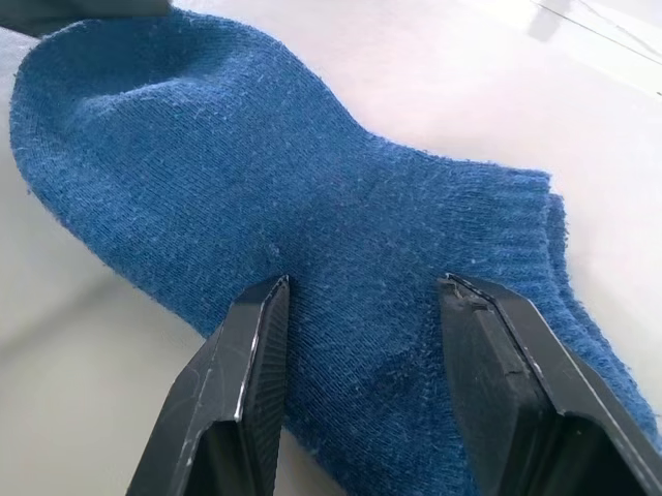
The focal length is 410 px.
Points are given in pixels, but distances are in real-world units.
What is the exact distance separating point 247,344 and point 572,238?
0.09 metres

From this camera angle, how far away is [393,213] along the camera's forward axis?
0.11 meters

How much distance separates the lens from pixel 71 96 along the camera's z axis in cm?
11.8

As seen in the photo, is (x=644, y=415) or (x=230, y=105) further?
(x=230, y=105)

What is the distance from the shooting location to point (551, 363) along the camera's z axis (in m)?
0.06

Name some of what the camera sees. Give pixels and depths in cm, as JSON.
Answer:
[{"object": "blue fabric", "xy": [311, 196], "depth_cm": 11.2}]

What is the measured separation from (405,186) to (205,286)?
0.06 metres

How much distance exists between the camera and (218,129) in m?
0.11

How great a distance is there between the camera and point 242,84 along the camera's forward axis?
0.12 metres

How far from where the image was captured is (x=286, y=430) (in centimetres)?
9.0

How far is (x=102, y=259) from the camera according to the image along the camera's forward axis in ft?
0.33

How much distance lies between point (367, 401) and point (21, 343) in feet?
0.27

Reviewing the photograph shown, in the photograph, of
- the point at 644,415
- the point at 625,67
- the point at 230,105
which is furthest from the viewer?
the point at 625,67

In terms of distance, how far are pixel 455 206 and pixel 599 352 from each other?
0.159 ft

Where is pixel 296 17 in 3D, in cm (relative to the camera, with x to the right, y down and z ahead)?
(-1.3, -9.3, 16.2)

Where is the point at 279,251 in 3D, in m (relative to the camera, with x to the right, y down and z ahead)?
(-0.012, 0.001, 0.105)

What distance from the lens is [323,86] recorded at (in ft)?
0.44

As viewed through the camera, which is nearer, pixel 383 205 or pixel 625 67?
pixel 383 205
